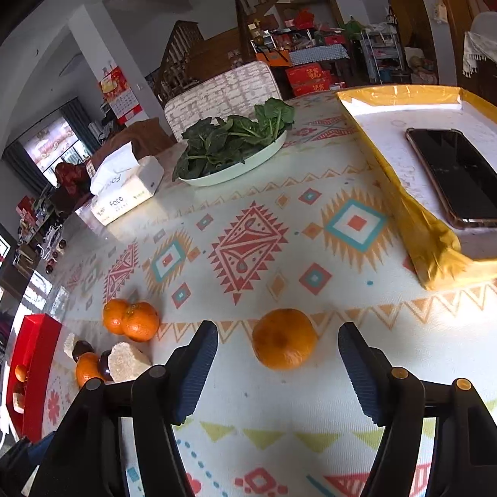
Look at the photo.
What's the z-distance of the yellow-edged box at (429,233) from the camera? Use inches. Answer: That's 4 inches.
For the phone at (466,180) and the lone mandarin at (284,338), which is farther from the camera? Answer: I think the phone.
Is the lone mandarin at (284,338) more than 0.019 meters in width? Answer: yes
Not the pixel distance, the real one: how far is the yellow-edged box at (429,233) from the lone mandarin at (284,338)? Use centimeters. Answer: Roughly 9 centimeters.
